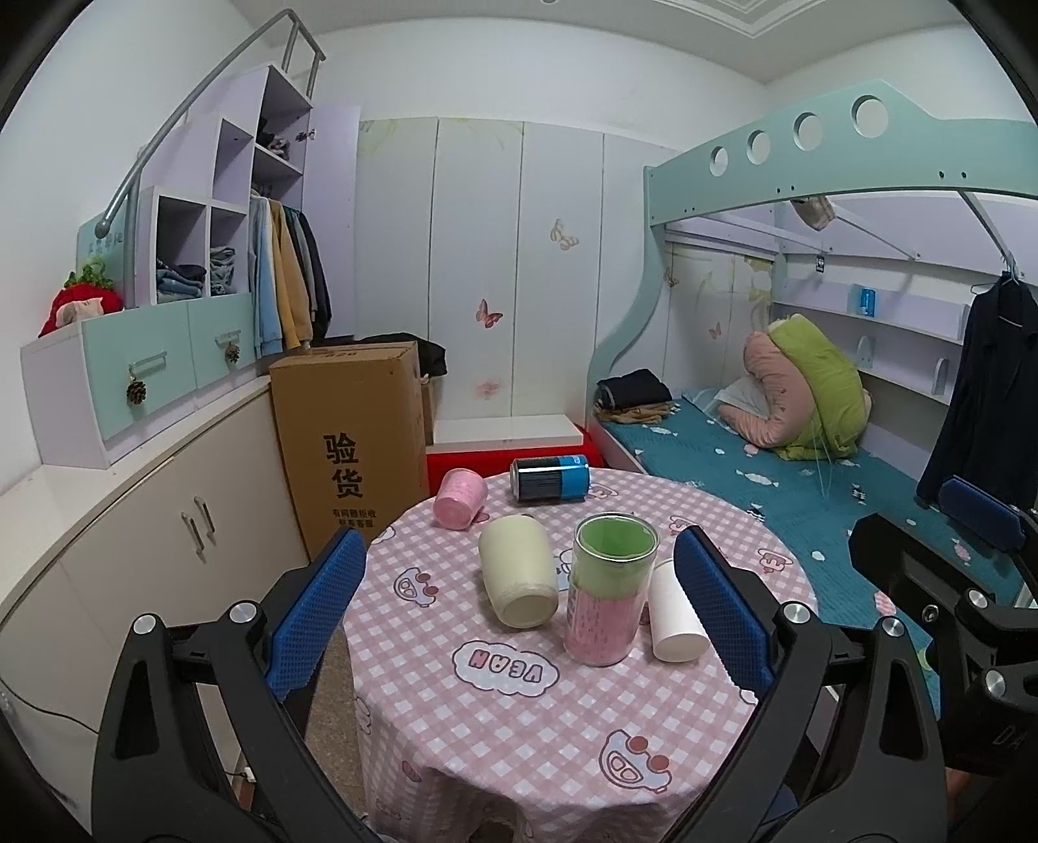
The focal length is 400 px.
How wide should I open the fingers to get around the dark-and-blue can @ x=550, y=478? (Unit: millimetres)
~71 millimetres
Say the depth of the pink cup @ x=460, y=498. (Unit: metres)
~0.512 metres
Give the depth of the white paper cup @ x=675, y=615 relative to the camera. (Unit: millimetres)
~304 millimetres
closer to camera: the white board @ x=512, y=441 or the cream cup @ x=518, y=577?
the cream cup
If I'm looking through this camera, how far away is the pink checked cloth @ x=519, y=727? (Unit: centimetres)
~24.9 centimetres
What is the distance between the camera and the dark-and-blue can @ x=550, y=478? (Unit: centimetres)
~57.5 centimetres
